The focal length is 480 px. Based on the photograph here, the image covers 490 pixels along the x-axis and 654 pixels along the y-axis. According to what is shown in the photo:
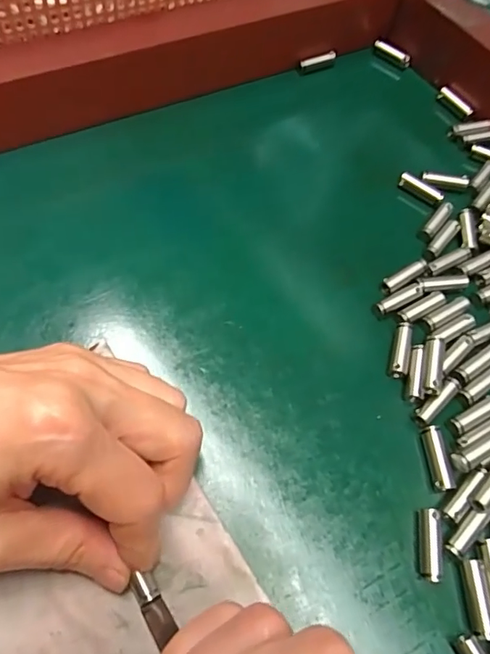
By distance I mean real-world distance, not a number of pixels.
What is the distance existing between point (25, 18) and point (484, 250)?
10.31 inches

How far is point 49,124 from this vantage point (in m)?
0.252

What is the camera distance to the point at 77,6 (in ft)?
0.844

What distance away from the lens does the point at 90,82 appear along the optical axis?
0.796 ft

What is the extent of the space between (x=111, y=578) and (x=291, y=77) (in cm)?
28.7

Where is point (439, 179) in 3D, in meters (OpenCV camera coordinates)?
(0.105, -0.080, 0.261)

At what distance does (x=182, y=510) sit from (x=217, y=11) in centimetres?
25.0

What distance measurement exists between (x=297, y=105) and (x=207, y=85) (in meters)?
0.068

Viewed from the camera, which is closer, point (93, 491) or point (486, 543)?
point (93, 491)

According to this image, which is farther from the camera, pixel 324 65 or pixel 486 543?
pixel 324 65

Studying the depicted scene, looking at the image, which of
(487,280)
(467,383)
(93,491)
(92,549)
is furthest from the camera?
(487,280)

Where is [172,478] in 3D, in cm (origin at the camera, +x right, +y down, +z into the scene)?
(-2.5, 5.1, 16.4)

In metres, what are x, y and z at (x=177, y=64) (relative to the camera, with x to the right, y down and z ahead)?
(-0.036, -0.141, 0.260)

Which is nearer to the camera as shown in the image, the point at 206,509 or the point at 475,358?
the point at 206,509

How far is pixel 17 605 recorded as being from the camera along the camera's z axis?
16.1 cm

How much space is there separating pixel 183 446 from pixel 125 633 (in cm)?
6.5

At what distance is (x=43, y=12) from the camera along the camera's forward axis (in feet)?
0.825

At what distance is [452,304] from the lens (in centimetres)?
22.5

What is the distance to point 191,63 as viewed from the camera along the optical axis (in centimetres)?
26.3

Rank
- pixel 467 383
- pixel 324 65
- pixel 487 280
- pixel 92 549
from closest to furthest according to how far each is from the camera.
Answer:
pixel 92 549 < pixel 467 383 < pixel 487 280 < pixel 324 65

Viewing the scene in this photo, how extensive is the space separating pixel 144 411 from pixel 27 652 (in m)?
0.086

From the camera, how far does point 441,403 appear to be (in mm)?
203

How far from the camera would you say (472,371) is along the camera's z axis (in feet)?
0.688
